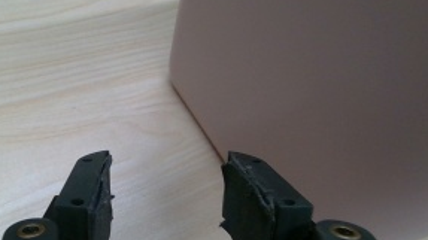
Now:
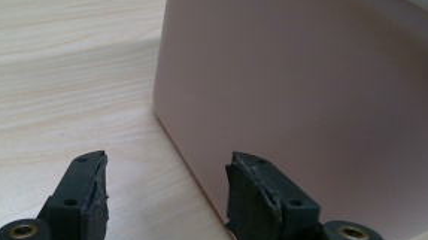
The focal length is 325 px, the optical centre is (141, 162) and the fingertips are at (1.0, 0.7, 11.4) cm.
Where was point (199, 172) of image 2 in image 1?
[220, 145]
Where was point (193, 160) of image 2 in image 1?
[214, 133]
